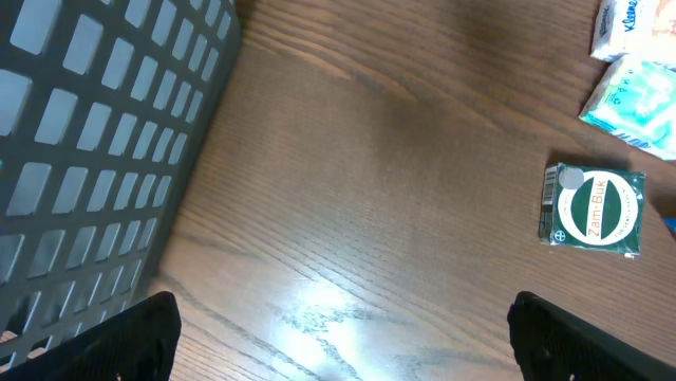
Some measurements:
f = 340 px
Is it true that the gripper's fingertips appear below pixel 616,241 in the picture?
yes
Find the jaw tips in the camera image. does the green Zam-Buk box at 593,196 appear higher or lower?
higher
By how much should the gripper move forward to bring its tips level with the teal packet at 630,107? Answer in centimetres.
18.4 centimetres
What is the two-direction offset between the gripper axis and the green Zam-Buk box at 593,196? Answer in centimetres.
19.1 centimetres right; 4.4 centimetres down
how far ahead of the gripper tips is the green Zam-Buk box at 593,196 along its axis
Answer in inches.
6.2 inches
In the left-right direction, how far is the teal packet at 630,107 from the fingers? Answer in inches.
8.5 inches right
